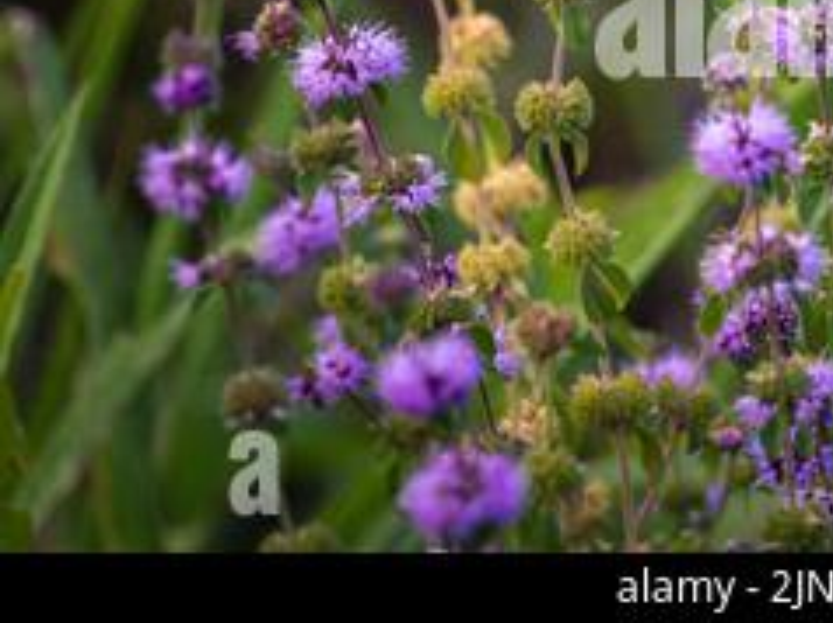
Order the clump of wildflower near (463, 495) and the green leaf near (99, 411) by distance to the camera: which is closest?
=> the clump of wildflower
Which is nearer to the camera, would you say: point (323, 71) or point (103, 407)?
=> point (323, 71)
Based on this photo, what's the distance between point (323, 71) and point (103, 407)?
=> 5.4 inches
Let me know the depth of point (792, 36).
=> 21.4 inches
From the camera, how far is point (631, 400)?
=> 21.6 inches
